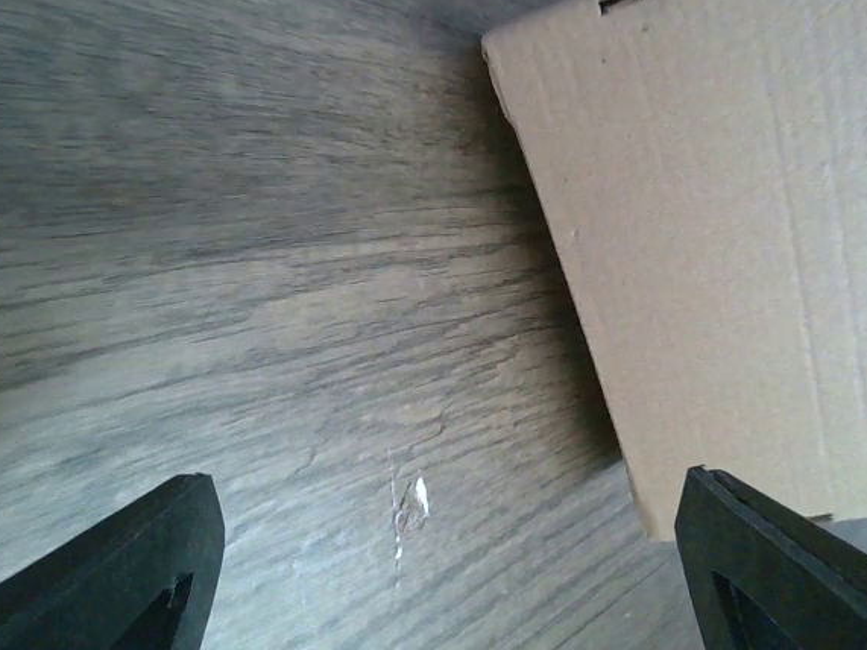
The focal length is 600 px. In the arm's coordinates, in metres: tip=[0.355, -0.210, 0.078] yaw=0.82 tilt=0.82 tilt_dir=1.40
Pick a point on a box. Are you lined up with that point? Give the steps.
Box: at (715, 111)
Going straight down, the gripper lands at: (264, 429)
Offset right in the image ~ 0.083 m
Offset up in the image ~ 0.076 m
Image right, in the arm's axes = (cos(yaw), sin(yaw)) = (cos(0.82), sin(0.82)) = (0.682, 0.731)
Image up, in the arm's axes = (-sin(yaw), cos(yaw)) = (-0.731, 0.682)
Move = offset right * image right + offset up * image up = 0.083 * (0.682, 0.731) + 0.076 * (-0.731, 0.682) = (0.001, 0.113) m
New position = tip + move = (0.355, -0.210) + (0.001, 0.113) = (0.356, -0.097) m
Distance to move = sqrt(0.001**2 + 0.113**2) = 0.113 m
Lined up (within 0.02 m)? 0.113 >= 0.02, so no
